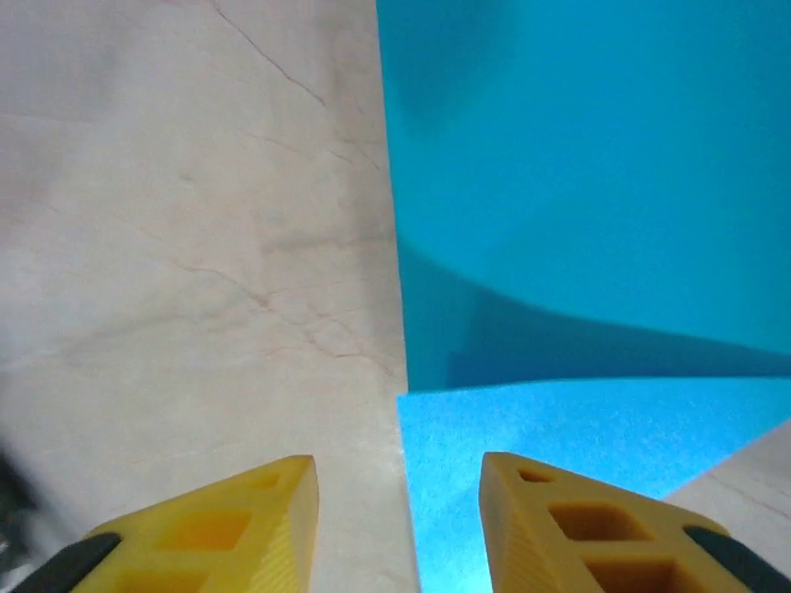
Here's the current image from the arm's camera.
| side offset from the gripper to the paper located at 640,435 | 6 cm to the right. |
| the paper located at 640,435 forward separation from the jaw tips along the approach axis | 2 cm. |
